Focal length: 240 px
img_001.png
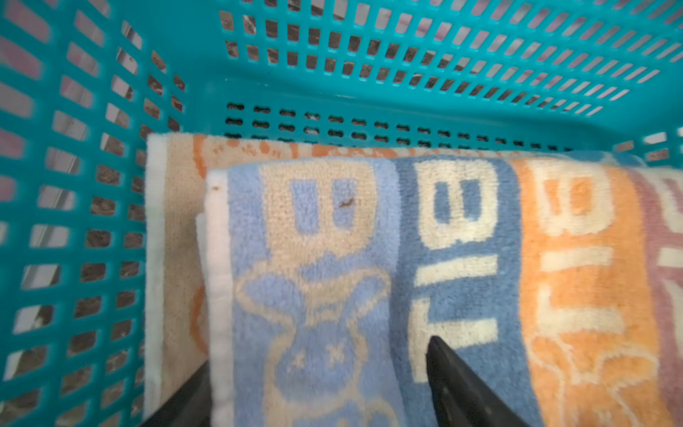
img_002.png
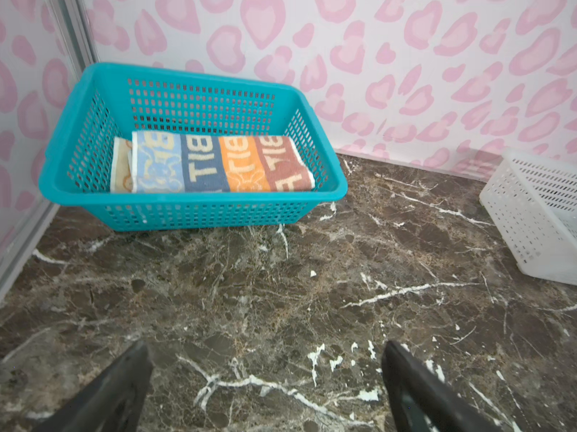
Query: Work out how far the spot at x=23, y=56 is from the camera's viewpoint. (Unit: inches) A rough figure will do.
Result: It's about 11 inches away.
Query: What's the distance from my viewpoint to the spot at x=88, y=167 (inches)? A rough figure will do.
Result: Close to 11 inches.
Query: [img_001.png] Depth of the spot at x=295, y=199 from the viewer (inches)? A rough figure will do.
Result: Somewhere near 3 inches.
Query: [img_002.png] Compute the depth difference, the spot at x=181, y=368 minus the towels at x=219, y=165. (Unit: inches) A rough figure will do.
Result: Depth difference is -5 inches.
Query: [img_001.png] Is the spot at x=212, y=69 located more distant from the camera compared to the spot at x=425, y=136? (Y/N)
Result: N.
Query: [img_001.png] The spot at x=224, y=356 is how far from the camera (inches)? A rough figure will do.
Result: Looks like 3 inches.
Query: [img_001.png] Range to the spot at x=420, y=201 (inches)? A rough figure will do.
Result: The camera is 3 inches from the spot at x=420, y=201.
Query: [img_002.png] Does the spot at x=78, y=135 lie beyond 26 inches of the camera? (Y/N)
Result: N.
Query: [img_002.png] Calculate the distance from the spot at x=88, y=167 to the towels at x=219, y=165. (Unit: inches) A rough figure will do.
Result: It's about 7 inches.
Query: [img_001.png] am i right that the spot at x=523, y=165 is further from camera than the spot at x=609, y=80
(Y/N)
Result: N.
